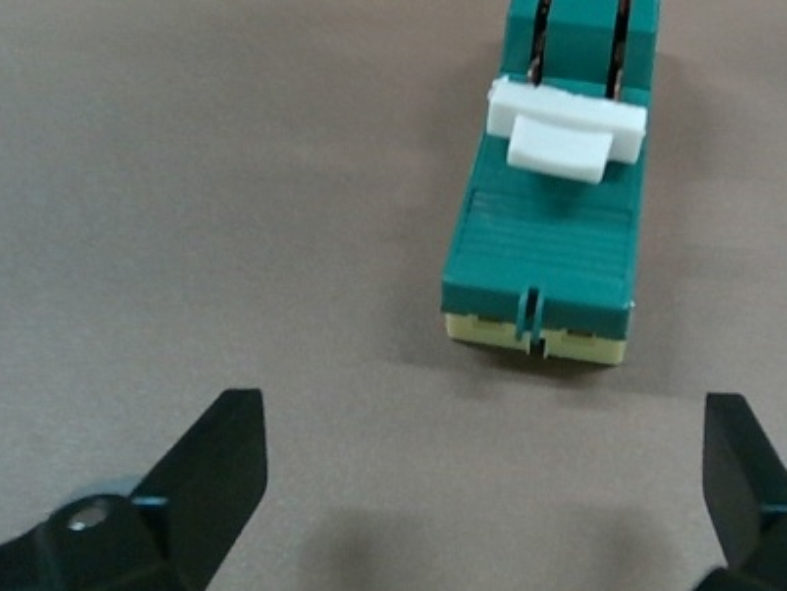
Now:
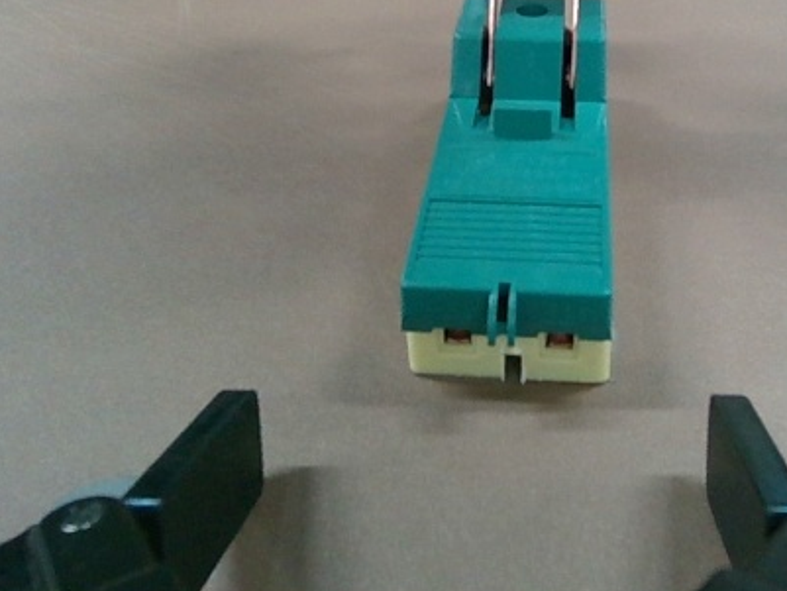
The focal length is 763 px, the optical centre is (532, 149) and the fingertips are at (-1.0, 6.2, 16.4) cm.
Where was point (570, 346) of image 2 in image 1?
[588, 338]
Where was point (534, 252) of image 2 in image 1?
[565, 256]
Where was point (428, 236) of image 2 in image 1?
[469, 229]
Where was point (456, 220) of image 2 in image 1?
[496, 214]
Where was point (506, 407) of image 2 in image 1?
[528, 379]
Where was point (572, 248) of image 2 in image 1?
[599, 255]
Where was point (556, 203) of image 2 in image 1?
[590, 205]
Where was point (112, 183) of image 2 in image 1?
[177, 111]
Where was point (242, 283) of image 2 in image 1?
[297, 231]
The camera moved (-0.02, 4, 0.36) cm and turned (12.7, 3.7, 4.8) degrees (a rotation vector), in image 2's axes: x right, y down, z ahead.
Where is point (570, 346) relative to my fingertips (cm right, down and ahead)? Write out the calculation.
In image 1: (588, 338)
Lens distortion: small
Without the rotation = (588, 338) rotated by (-12.7, -3.7, -4.8) degrees = (565, 526)
Disparity in y = 526 − 346 = 180 px
Pixels from centre = 526 − 149 = 377 px
Depth = (focal length × move down − pixels from centre × move ahead) / disparity = (763 × 4 − 377 × 0.36) / 180 = (3052 − 135.72) / 180 = 2916.28 / 180 = 16.2 cm
Right of the camera = (x − centre x) × depth / focal length = (570 − 532) × 16.2 / 763 = 0.8 cm
Down from the camera = (y − centre y) × depth / focal length = (346 − 149) × 16.2 / 763 = 4.2 cm
Offset = (right, down, depth) − fingertips = (0.8, 4.2, 16.2) − (-1.0, 6.2, 16.4) = (1.8, -2.0, -0.2) cm
Would the fingertips close on that exact spot? no
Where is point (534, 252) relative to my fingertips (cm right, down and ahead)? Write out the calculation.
In image 1: (565, 256)
Lens distortion: small
Without the rotation = (565, 256) rotated by (-12.7, -3.7, -4.8) degrees = (533, 435)
Disparity in y = 435 − 252 = 183 px
Pixels from centre = 435 − 149 = 286 px
Depth = (focal length × move down − pixels from centre × move ahead) / disparity = (763 × 4 − 286 × 0.36) / 183 = (3052 − 102.96) / 183 = 2949.04 / 183 = 16.1 cm
Right of the camera = (x − centre x) × depth / focal length = (534 − 532) × 16.1 / 763 = 0.0 cm
Down from the camera = (y − centre y) × depth / focal length = (252 − 149) × 16.1 / 763 = 2.2 cm
Offset = (right, down, depth) − fingertips = (0.0, 2.2, 16.1) − (-1.0, 6.2, 16.4) = (1.0, -4.0, -0.3) cm
Would the fingertips close on that exact spot? no
